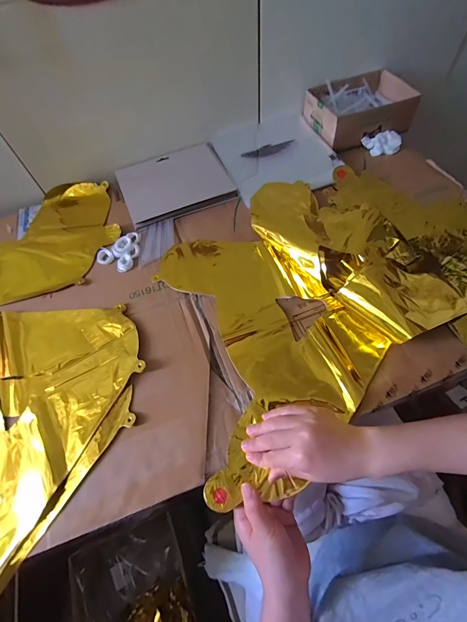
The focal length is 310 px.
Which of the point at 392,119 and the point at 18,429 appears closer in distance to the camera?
the point at 18,429

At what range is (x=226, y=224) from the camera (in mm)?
558

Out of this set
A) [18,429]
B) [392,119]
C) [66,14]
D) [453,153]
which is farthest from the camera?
[453,153]

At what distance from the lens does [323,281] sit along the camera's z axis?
0.433 metres

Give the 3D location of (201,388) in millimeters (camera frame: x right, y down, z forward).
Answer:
(-41, 103, 403)

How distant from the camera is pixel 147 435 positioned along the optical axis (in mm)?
374

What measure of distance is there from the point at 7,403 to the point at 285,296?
0.403m

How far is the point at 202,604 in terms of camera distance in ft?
2.365

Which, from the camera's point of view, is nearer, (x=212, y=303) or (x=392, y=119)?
(x=212, y=303)

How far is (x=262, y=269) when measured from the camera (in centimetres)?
47.8

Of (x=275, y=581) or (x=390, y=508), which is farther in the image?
(x=390, y=508)

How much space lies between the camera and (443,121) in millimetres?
1180

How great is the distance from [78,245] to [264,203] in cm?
33.1

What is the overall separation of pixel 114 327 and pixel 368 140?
606 mm

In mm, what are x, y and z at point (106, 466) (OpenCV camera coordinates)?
(-151, 186, 366)

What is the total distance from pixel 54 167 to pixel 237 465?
2.171 ft

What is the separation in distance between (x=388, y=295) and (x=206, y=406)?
0.272m

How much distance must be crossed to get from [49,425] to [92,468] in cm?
8.1

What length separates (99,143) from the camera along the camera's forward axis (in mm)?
645

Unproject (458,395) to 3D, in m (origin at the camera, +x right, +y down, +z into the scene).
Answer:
(0.433, 0.164, 0.585)

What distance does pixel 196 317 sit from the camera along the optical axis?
456mm

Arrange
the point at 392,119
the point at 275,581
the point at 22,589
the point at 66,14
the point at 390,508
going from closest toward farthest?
the point at 275,581 < the point at 390,508 < the point at 66,14 < the point at 392,119 < the point at 22,589

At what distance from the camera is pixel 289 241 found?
0.456 meters
